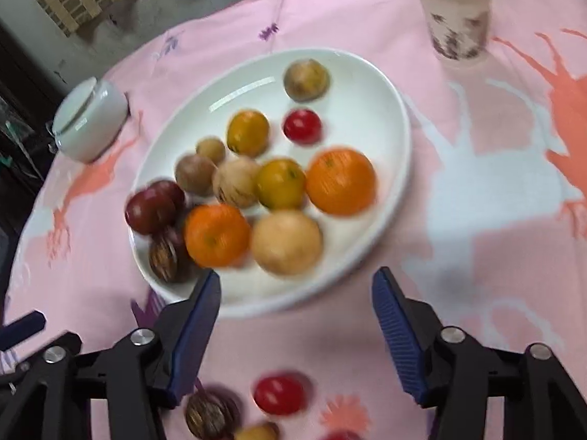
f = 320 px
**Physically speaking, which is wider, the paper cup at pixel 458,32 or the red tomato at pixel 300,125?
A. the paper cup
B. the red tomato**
A

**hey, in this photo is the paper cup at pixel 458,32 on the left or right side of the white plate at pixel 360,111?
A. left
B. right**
B

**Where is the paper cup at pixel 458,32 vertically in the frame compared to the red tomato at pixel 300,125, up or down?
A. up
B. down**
A

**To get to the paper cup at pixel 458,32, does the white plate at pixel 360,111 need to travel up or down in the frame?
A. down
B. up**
B

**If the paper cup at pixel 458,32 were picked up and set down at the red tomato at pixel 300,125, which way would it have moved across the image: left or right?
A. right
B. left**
B

